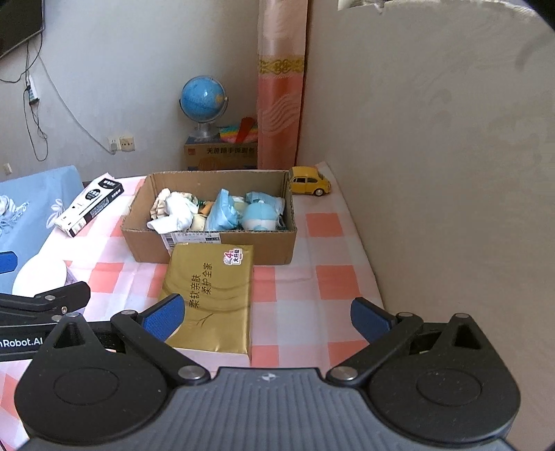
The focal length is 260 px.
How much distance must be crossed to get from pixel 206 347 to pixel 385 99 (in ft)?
1.187

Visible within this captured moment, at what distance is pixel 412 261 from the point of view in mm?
257

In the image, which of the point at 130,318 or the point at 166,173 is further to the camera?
the point at 166,173

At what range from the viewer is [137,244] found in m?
0.311

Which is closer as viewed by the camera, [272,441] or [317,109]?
[272,441]

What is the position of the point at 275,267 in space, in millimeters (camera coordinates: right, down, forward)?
(9, 39, 347)

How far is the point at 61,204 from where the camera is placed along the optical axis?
0.695 m

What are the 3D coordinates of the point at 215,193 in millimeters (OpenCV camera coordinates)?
(-87, -73, 412)

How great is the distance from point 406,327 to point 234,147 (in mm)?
1070

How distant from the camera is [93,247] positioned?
1.186 feet

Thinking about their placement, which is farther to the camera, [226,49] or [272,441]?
[226,49]

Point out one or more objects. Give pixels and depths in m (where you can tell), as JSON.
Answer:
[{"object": "white-lidded tub", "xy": [40, 274]}, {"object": "gold tissue pack", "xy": [215, 295], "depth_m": 0.244}, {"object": "black-and-white carton", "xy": [90, 205], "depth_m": 0.410}, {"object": "yellow toy car", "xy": [309, 180], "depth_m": 0.454}, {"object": "open cardboard box", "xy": [266, 247], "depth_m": 0.318}]

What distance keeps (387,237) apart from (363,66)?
27.7 centimetres

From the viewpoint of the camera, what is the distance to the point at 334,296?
1.035 ft

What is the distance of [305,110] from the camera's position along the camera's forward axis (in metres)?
0.778

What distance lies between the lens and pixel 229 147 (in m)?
1.045

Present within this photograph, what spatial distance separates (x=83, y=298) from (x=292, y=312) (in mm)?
226

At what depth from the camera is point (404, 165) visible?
0.871ft
